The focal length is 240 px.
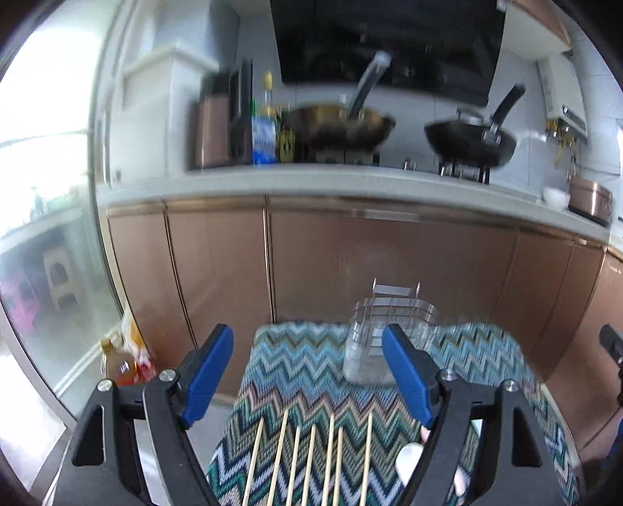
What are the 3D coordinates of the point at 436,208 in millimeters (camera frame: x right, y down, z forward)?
(246, -103, 405)

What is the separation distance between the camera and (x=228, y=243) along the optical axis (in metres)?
0.493

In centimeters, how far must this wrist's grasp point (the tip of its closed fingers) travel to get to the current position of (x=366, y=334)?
25.3

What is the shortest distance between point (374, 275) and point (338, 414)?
0.280 metres

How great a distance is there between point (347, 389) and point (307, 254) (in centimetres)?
27.0

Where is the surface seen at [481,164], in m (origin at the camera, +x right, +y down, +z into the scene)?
(0.516, -0.292, 0.528)

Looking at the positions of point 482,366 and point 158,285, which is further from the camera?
point 158,285

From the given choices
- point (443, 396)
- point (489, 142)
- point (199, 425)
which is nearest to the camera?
point (443, 396)

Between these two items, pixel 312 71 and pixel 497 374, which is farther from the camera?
pixel 312 71

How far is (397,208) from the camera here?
419 millimetres

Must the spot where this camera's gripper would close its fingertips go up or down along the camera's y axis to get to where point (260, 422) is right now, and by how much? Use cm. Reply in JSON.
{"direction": "down", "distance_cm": 21.0}

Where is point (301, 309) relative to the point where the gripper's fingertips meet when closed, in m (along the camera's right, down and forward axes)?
(-0.014, 0.073, 0.405)

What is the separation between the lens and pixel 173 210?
480 millimetres

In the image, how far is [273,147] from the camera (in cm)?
67.0

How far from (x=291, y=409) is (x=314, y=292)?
0.832 ft

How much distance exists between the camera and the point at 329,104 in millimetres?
484

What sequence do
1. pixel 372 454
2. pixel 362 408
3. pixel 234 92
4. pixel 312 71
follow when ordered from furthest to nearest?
1. pixel 312 71
2. pixel 234 92
3. pixel 362 408
4. pixel 372 454

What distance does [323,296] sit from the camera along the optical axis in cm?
51.4

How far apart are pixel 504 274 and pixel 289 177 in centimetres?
54.2

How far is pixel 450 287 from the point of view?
0.468m

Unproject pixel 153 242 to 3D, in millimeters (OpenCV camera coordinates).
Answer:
(-398, -51, 522)

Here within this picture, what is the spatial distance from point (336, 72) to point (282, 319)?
0.918 meters

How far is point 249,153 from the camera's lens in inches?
20.08

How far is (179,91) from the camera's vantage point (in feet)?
1.333

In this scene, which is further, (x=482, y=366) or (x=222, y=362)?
(x=482, y=366)

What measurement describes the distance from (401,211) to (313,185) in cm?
17.2

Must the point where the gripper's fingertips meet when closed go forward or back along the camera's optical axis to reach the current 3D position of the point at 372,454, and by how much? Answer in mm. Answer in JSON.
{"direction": "forward", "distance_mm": 116}
